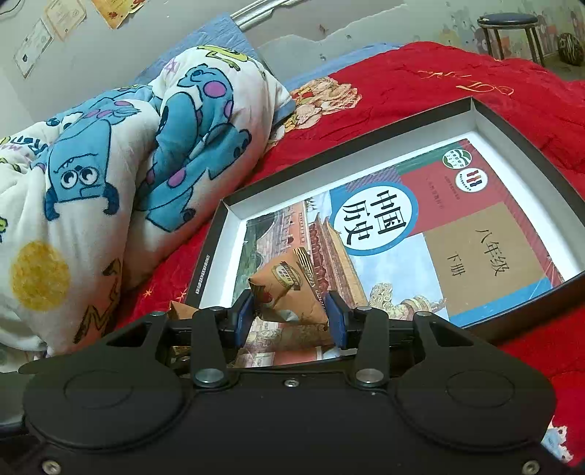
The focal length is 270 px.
Q: Say the depth of pixel (214, 354).
A) 2.7 centimetres B) 1.7 centimetres C) 6.6 centimetres D) 4.2 centimetres
A: C
Q: What depth would a depth sensor at the camera report for the textbook at (420, 234)?
A) 9.8 centimetres B) 19.3 centimetres
A: B
Q: How far into the scene is pixel (476, 85), counting from the camera?
A) 63.0 centimetres B) 95.6 centimetres C) 27.4 centimetres D) 41.6 centimetres
A: C
